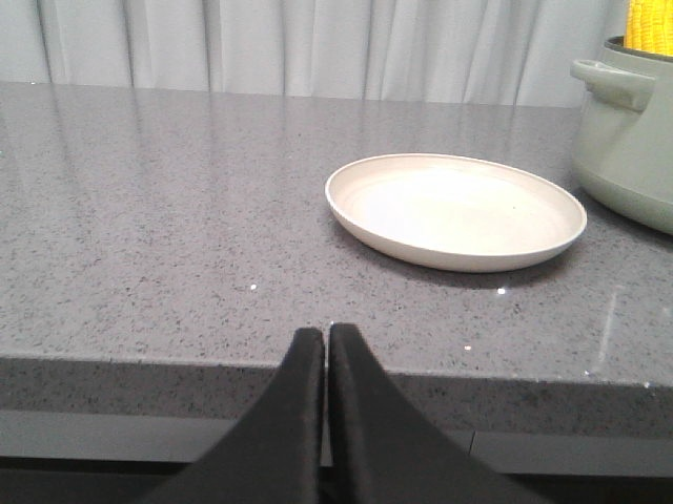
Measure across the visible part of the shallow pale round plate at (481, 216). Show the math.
True span ≈ 18.6 cm
Endpoints: (327, 197), (583, 229)
Apparent span = √((583 − 327)² + (229 − 197)²) = 258 px
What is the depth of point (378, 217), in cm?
42.0
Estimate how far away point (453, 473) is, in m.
0.064
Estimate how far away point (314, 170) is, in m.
0.533
